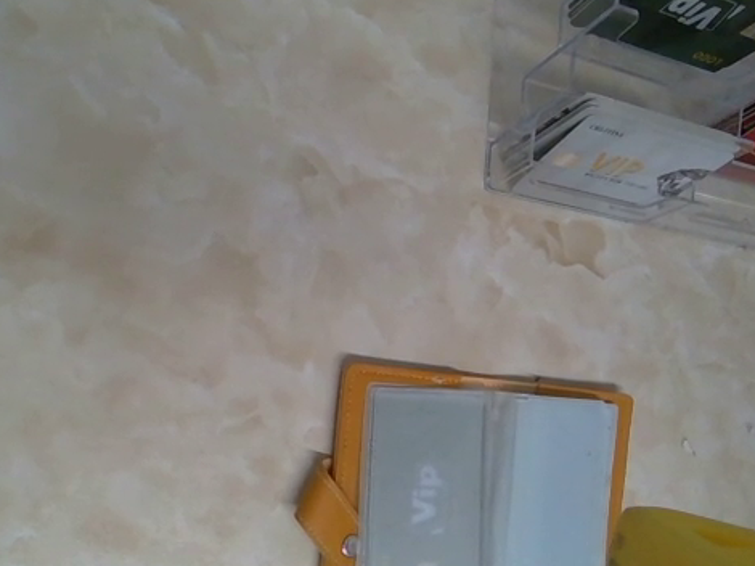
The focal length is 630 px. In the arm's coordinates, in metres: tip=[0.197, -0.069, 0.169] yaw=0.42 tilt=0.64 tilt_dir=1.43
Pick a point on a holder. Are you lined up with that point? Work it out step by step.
Holder: pixel (350, 394)
Spot straight below the gripper: (143, 420)
Gap right in the image ≈ 0.086 m
Gap up in the image ≈ 0.008 m
Image right, in the arm's axes = (cos(yaw), sin(yaw)) = (cos(0.42), sin(0.42)) = (0.913, 0.408)
Image up, in the arm's axes = (-sin(yaw), cos(yaw)) = (-0.408, 0.913)
Move = gap right × image right + gap up × image up = 0.086 × (0.913, 0.408) + 0.008 × (-0.408, 0.913) = (0.075, 0.042) m
Goal = tip + move = (0.197, -0.069) + (0.075, 0.042) = (0.272, -0.027) m
Length of the move = √(0.075² + 0.042²) = 0.086 m
Lined up (within 0.02 m)? 0.086 ≥ 0.02, so no
